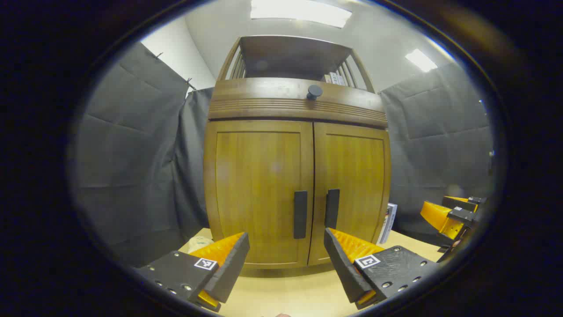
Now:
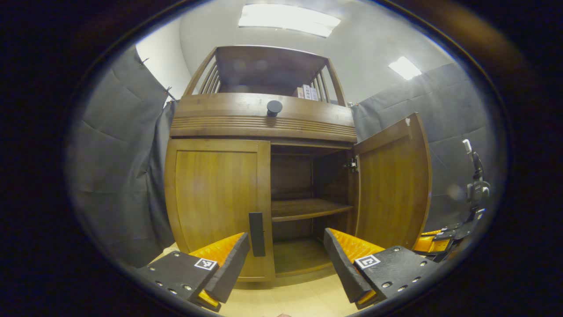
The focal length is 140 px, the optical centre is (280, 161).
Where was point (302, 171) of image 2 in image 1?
hidden
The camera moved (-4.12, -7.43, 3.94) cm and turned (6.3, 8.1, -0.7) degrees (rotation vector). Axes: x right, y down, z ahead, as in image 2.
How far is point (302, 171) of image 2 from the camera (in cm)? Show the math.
Match in image 1: hidden, so can't triangulate
Estimated depth ≈ 77.8 cm
